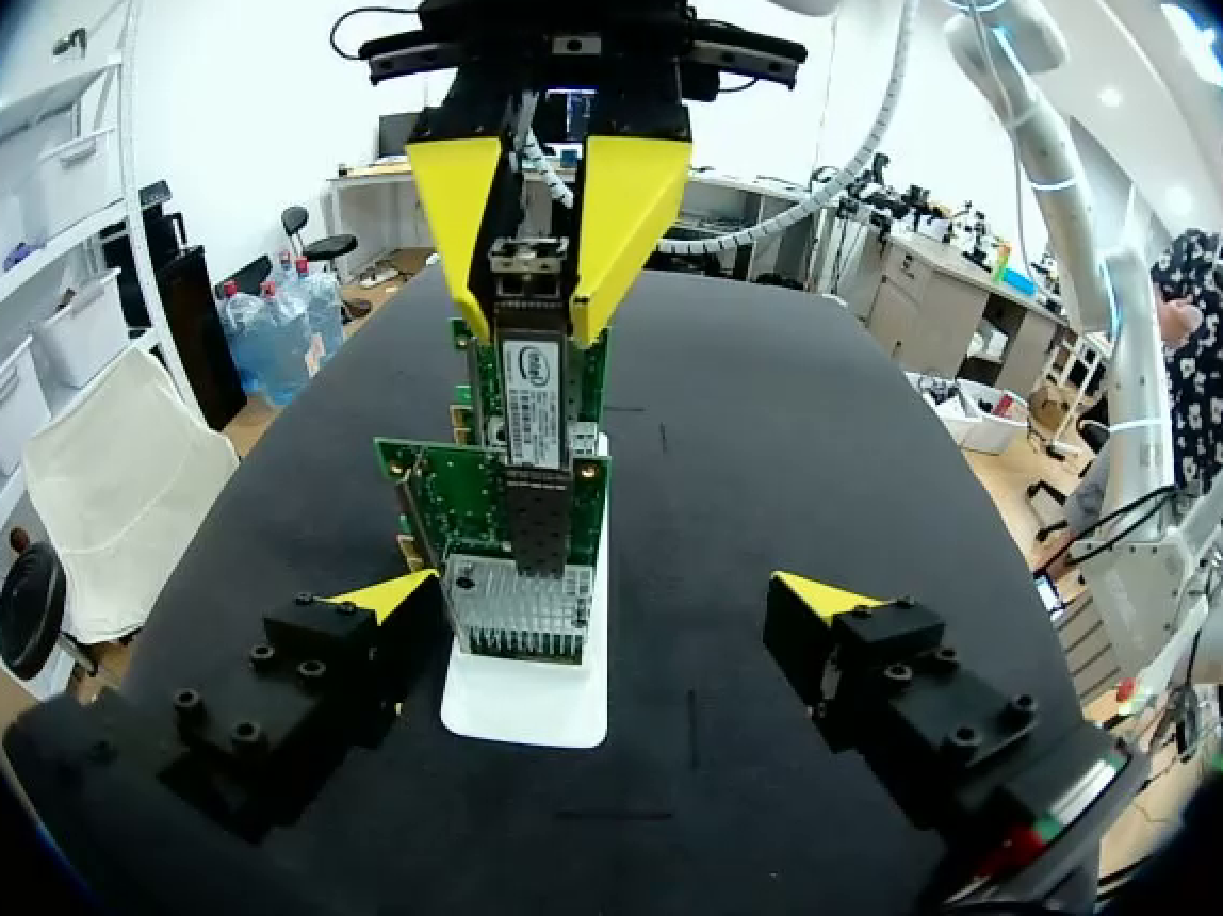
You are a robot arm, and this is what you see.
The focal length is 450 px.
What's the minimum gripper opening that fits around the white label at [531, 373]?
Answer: 1.2 centimeters
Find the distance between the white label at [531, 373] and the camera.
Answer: 9.4 centimeters
